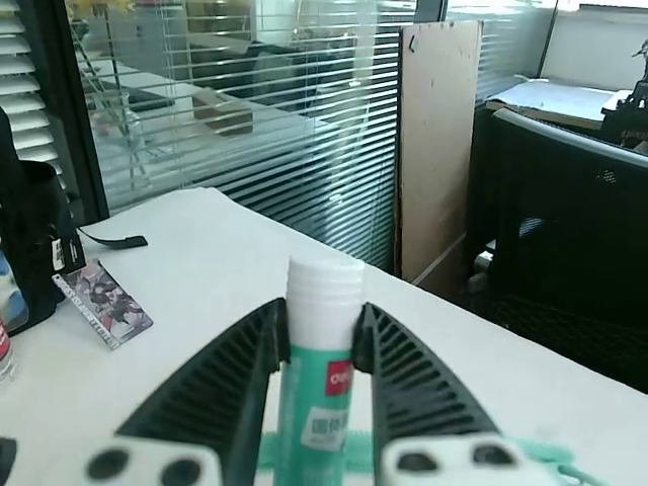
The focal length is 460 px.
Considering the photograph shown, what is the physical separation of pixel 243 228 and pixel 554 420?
485mm

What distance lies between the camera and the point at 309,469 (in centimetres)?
13.8

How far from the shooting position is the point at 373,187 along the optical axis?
133.3 cm

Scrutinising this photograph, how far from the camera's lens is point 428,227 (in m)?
1.35

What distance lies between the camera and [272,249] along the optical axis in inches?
26.04

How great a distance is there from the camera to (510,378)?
1.544ft

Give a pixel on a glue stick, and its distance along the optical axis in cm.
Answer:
(322, 406), 13.4 cm

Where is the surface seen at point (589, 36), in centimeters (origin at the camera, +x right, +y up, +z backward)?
(93.8, 75.7, -167.6)

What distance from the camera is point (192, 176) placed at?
85.6 cm

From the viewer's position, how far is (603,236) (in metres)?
0.64

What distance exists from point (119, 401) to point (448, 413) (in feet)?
1.33

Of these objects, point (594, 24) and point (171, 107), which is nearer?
point (171, 107)

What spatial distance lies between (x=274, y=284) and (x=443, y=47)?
78.4cm

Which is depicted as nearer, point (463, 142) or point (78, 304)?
point (78, 304)

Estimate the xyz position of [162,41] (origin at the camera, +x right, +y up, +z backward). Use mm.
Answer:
(-272, 322, -729)

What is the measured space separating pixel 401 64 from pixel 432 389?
0.98 meters

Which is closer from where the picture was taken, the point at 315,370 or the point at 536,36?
the point at 315,370

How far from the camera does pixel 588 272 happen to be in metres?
0.69
